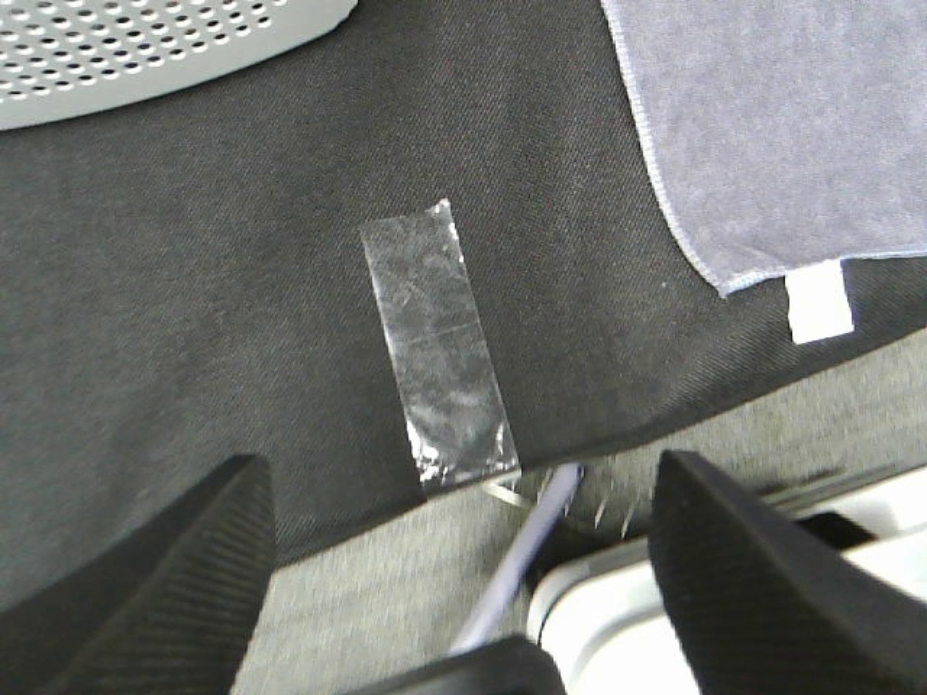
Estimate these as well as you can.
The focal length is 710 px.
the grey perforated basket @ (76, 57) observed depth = 300 millimetres.
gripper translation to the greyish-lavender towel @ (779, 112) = Right: 158 millimetres, up: 41 millimetres, forward: 258 millimetres.
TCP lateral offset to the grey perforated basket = Left: 157 millimetres.
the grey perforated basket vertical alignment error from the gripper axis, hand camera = Up: 67 millimetres.
